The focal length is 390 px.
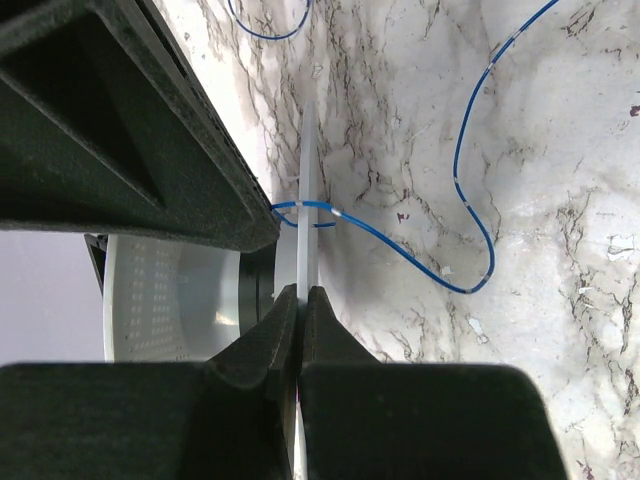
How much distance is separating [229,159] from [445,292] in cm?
20.5

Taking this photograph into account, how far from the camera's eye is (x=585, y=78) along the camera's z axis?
0.588ft

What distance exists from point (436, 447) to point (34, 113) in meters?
0.095

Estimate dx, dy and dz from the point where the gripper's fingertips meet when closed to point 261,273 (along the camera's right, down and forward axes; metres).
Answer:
(-0.022, -0.005, 0.035)

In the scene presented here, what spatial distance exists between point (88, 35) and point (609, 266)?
0.236 meters

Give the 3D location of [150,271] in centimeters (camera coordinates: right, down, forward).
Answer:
(-6.7, 1.0, 15.2)

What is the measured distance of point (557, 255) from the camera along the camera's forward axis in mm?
214

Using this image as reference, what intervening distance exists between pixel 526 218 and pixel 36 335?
0.680 meters

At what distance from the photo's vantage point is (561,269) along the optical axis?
21.5 cm

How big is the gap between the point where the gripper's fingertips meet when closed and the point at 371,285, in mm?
162

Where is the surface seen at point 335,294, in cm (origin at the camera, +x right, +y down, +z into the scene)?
(1.0, 4.2, 33.4)

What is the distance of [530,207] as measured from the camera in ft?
0.701

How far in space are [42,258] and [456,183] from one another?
604 mm

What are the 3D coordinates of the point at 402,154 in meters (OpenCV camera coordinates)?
(0.051, -0.058, 0.250)

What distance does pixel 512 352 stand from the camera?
0.251 metres

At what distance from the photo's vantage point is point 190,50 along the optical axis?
338 millimetres

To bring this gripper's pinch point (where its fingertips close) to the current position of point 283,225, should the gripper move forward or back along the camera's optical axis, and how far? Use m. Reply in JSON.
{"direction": "forward", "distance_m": 0.046}

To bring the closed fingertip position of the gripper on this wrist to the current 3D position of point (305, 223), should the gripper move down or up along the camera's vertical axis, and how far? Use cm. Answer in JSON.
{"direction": "up", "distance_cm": 2.6}

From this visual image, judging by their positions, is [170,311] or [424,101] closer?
[170,311]

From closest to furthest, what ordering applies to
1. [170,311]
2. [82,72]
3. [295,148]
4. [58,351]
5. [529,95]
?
[82,72] → [170,311] → [529,95] → [295,148] → [58,351]

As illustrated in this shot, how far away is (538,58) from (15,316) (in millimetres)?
694

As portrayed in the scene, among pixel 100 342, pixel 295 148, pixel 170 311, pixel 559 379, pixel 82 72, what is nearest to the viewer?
pixel 82 72

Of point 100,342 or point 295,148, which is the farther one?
point 100,342

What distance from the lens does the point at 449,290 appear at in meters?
0.264

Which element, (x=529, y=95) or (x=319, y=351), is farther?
(x=529, y=95)

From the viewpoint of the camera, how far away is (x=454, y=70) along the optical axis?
0.698 ft

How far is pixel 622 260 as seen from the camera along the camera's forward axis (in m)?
0.195
